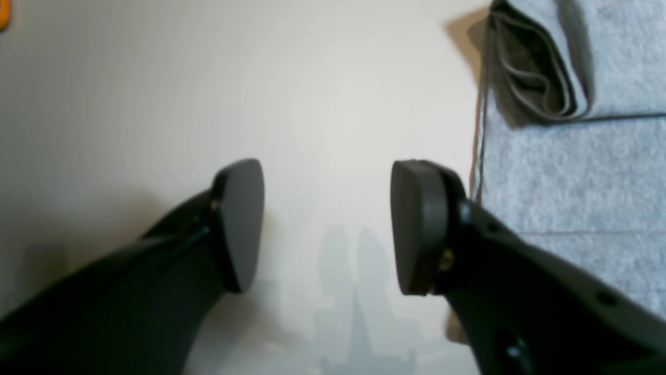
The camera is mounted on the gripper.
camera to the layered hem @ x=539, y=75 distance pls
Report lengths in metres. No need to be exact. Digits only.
0.20
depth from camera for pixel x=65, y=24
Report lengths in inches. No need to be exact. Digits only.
12
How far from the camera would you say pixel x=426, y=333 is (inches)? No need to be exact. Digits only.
8
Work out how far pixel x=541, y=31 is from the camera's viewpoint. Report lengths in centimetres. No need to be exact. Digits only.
19
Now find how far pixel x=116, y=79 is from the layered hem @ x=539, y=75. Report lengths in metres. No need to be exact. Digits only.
0.34
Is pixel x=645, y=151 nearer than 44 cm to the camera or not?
Yes.
